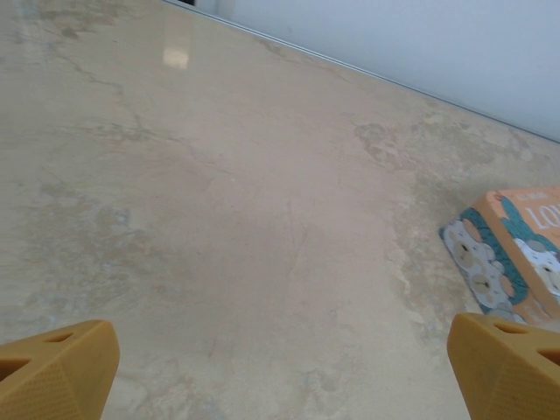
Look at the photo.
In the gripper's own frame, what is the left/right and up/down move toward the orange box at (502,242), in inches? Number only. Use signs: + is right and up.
8.3, -3.9

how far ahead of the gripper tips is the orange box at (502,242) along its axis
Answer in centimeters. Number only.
21.2

